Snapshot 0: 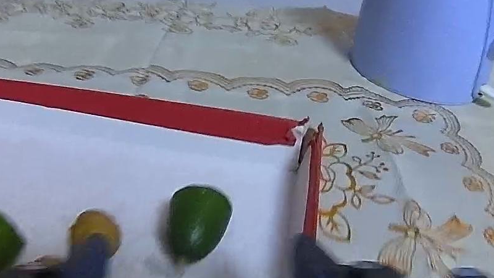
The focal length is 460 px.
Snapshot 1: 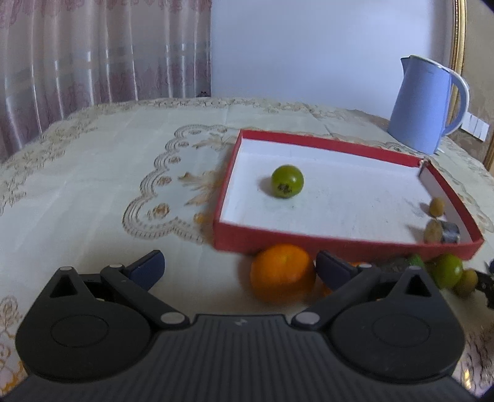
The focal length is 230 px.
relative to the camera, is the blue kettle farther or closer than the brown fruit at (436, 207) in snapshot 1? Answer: farther
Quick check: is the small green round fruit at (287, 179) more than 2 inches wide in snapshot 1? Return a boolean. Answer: false
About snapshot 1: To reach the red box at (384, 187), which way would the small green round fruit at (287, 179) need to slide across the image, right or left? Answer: right
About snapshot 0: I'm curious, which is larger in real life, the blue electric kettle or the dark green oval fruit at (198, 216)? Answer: the blue electric kettle
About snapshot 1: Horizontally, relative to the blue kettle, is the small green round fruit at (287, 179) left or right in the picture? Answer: left
